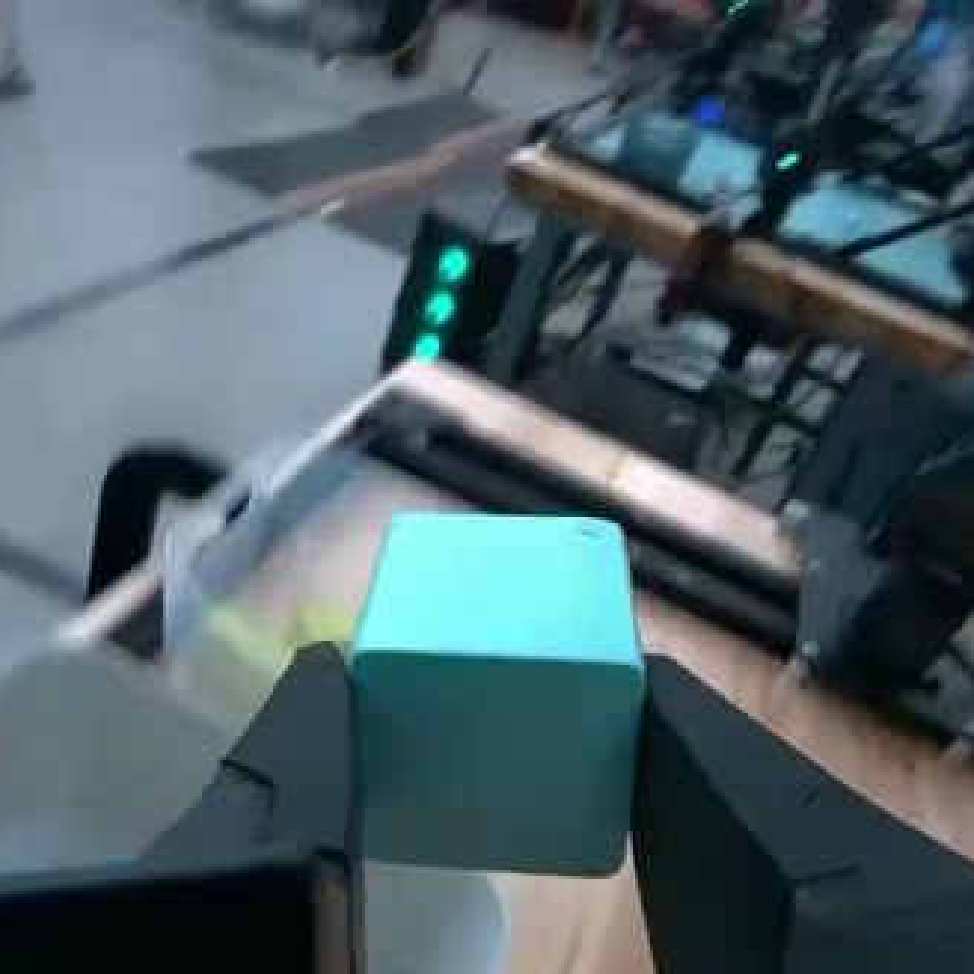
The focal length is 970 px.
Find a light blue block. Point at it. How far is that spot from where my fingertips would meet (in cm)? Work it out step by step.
Where the fingertips would meet: pixel (535, 711), depth ~ 11.0 cm
Light blue block: pixel (494, 642), depth ~ 9.6 cm
Forward = object depth - fingertip depth = 9.6 - 11.0 = -1.4 cm
Right of the fingertips ~ -0.5 cm
Down from the fingertips ~ -0.9 cm
Total distance = sqrt(forward**2 + right**2 + down**2) = sqrt((-1.4)**2 + (-0.5)**2 + (-0.9)**2) = 1.7 cm
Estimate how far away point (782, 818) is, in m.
0.070
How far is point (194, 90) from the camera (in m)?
4.600
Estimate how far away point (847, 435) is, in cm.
170.2
